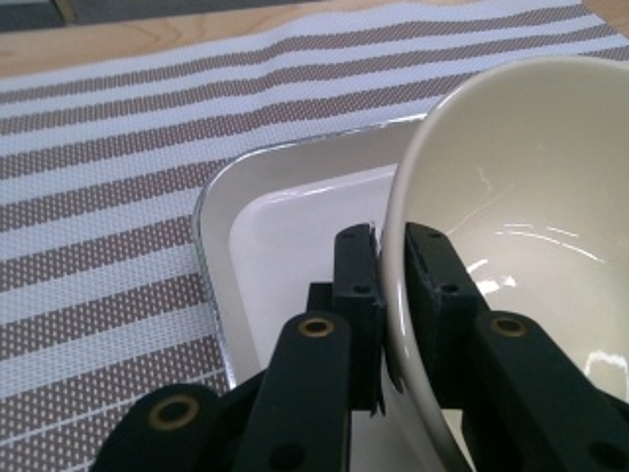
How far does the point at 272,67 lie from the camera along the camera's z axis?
0.203m

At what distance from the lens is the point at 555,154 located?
0.118m

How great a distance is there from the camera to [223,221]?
15.4cm

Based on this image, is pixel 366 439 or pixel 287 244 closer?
pixel 366 439

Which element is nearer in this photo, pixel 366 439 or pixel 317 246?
pixel 366 439

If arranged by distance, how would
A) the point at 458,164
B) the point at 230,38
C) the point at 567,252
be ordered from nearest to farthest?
the point at 458,164, the point at 567,252, the point at 230,38

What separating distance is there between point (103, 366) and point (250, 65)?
0.473ft

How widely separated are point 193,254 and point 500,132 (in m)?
0.106

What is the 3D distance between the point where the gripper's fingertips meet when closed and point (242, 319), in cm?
5.2

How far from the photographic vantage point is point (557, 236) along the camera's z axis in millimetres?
136

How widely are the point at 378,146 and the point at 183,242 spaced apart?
8.3 centimetres

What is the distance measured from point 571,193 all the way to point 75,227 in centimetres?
16.5

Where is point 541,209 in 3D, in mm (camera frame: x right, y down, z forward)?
(74, -9, 133)

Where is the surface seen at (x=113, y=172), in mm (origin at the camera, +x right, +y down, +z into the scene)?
(-76, -24, 167)

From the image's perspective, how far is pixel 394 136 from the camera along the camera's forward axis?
6.70 inches

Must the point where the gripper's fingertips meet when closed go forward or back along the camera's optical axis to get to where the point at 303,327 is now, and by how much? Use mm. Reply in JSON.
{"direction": "back", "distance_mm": 43}

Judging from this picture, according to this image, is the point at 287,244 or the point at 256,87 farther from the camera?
the point at 256,87

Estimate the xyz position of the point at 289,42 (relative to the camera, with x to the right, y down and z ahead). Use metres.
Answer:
(-0.012, -0.096, 0.213)

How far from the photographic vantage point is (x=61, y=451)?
0.394 ft

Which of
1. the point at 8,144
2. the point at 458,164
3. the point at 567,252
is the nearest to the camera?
the point at 458,164

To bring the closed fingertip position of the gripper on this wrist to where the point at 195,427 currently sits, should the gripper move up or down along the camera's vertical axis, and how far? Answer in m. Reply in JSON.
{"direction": "down", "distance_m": 0.017}

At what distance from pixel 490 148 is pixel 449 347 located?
0.223 ft

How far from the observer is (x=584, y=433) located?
46 mm

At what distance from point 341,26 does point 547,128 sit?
0.145m

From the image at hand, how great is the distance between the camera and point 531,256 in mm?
137

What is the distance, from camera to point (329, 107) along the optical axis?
0.627ft

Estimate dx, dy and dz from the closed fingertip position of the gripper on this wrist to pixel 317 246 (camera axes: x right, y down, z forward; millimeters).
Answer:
(-16, -4, 42)
